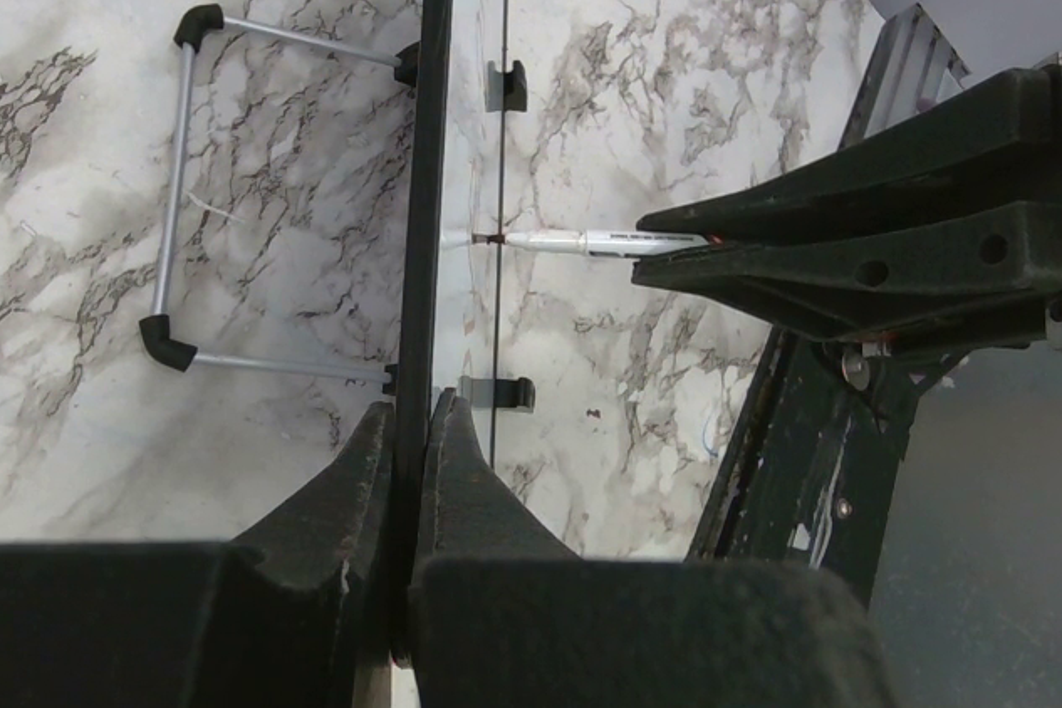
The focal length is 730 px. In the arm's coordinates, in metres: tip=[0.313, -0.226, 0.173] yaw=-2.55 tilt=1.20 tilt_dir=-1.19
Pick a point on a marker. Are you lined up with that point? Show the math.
Marker: at (593, 244)
Going straight down, the gripper lands at: (238, 472)
Gap right in the picture: about 0.097 m
Gap up in the picture: about 0.077 m
Picture right, in the arm's axes = (cos(yaw), sin(yaw)) = (cos(-2.55), sin(-2.55)) = (-0.830, -0.558)
Picture up, in the arm's axes = (-sin(yaw), cos(yaw)) = (0.558, -0.830)
Move = gap right * picture right + gap up * picture up = 0.097 * (-0.830, -0.558) + 0.077 * (0.558, -0.830) = (-0.038, -0.118) m
New position = tip + move = (0.313, -0.226) + (-0.038, -0.118) = (0.275, -0.344) m
Distance to move = sqrt((-0.038)^2 + (-0.118)^2) = 0.124 m
Lined up (within 0.02 m)? 0.124 >= 0.02, so no
